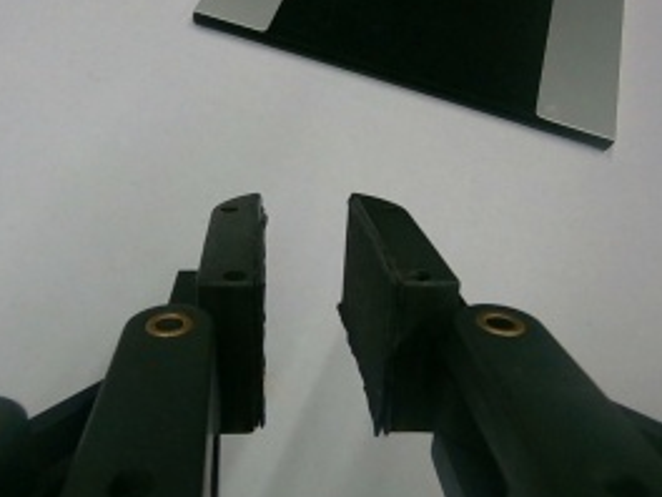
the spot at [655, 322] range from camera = 6.9 inches
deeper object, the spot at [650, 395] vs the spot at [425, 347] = the spot at [650, 395]
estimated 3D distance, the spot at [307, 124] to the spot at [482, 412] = 5.5 inches
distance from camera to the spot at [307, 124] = 7.5 inches
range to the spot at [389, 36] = 8.4 inches
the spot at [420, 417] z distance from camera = 3.5 inches
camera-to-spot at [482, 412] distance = 2.7 inches
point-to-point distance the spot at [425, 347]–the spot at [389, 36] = 6.3 inches
